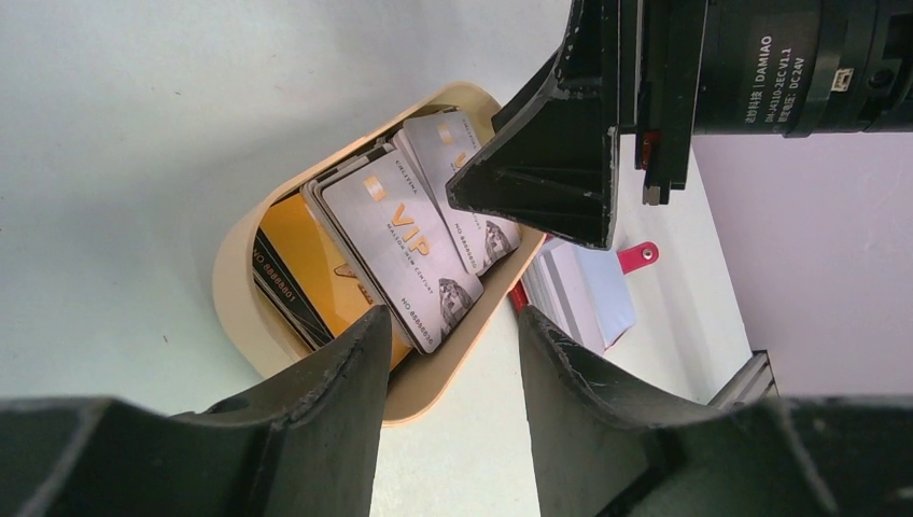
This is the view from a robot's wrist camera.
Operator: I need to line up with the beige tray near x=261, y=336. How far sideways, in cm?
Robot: Left 6.4 centimeters.
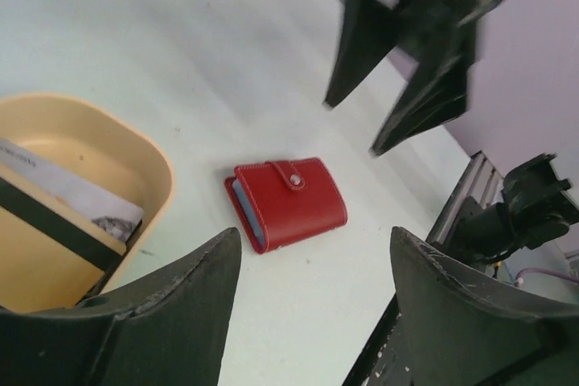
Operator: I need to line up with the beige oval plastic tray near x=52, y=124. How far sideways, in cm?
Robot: Left 16.6 centimeters.
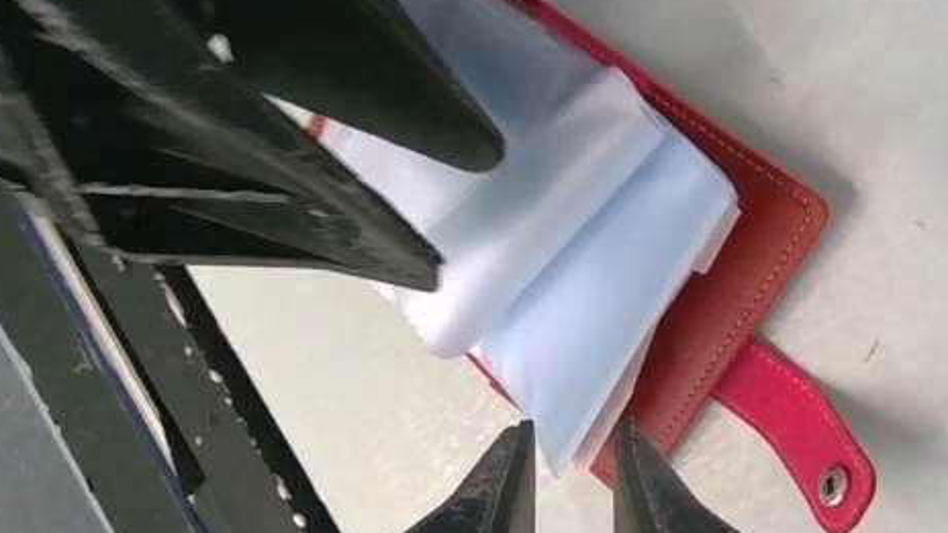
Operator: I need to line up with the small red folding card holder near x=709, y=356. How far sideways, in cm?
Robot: Right 3.6 centimeters.
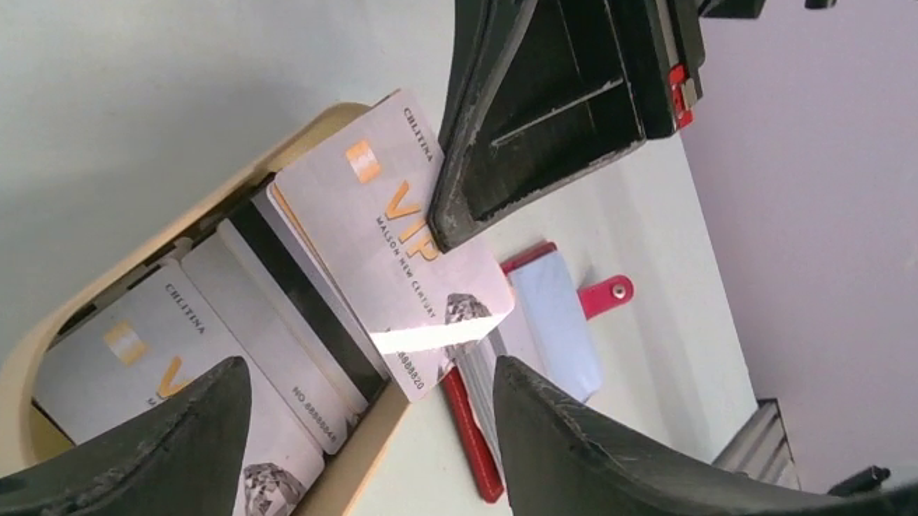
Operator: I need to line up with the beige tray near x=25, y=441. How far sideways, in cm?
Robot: Left 7.8 centimeters.
